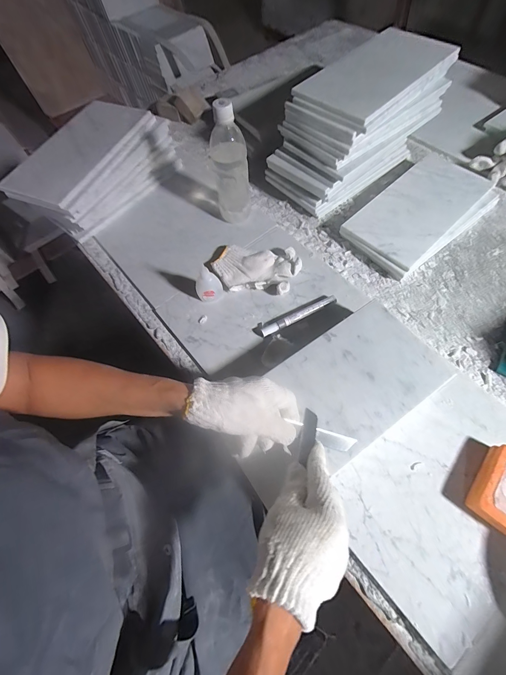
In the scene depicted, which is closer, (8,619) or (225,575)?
(8,619)

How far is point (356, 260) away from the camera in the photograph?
582 mm

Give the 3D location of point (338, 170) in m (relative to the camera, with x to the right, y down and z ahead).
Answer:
(0.155, -0.304, 0.536)

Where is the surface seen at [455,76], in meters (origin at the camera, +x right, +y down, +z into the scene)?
(0.563, -0.727, 0.820)

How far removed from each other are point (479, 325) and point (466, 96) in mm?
706

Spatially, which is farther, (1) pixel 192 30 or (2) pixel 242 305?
(1) pixel 192 30

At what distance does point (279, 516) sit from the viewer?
27.2 centimetres

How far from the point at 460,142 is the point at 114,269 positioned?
873 millimetres

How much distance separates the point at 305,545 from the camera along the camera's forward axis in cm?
25.0

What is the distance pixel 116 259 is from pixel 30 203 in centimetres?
17.4

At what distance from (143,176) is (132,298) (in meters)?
0.297

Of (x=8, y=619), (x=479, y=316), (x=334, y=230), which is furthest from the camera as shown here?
(x=334, y=230)

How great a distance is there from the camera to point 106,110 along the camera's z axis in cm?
63.1

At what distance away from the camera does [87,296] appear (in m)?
1.553

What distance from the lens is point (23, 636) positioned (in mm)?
154

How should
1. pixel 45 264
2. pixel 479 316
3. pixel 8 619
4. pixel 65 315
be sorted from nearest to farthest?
pixel 8 619 → pixel 479 316 → pixel 45 264 → pixel 65 315

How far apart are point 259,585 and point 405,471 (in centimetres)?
26.7

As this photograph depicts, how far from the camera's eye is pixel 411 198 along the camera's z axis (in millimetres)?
598

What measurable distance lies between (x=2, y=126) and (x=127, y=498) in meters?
2.257

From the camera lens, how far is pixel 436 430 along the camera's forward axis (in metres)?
0.427

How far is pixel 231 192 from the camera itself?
0.562 m

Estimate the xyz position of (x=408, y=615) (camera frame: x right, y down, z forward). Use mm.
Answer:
(177, 318, 337)

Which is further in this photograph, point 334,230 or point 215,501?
point 334,230
